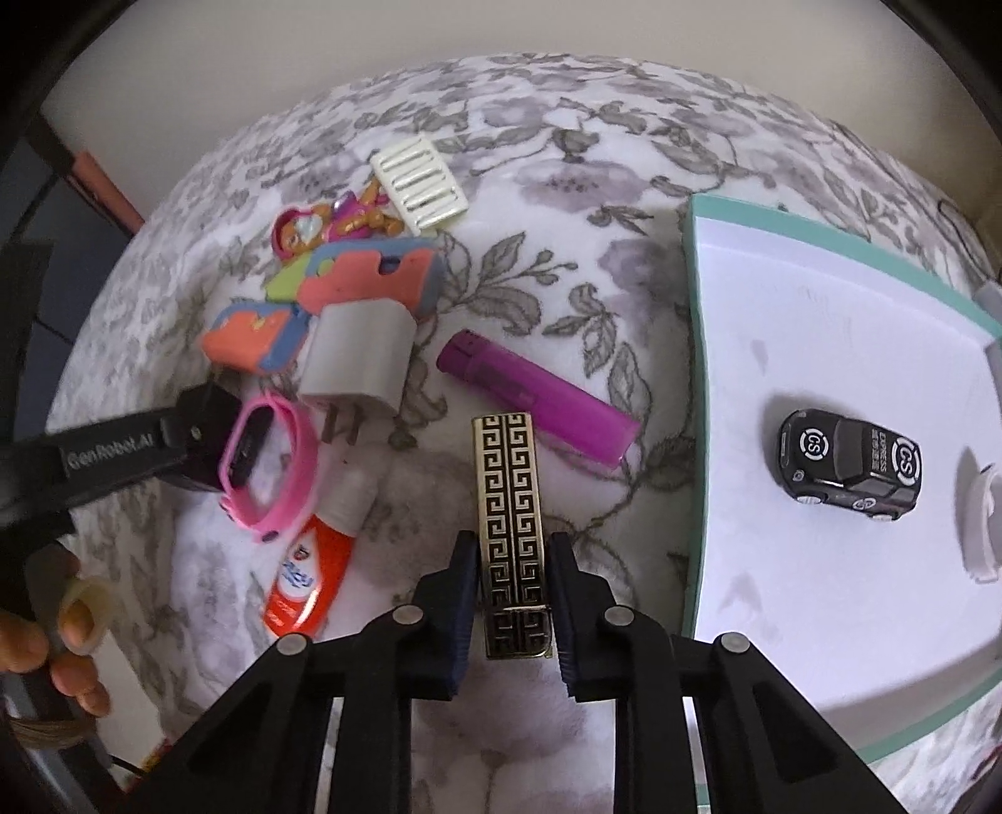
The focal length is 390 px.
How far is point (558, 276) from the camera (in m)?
0.16
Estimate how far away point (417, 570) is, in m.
0.14
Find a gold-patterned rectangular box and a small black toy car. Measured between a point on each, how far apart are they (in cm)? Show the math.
Gold-patterned rectangular box: pixel (513, 575), depth ≈ 11.2 cm
Small black toy car: pixel (840, 450), depth ≈ 9.7 cm
Difference in the image plane ≈ 12.0 cm
Depth difference = 11.2 − 9.7 = 1.5 cm
Total distance = √(difference in the image plane² + depth difference²) = √(12.0² + 1.5²) = 12.1 cm
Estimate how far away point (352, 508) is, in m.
0.13
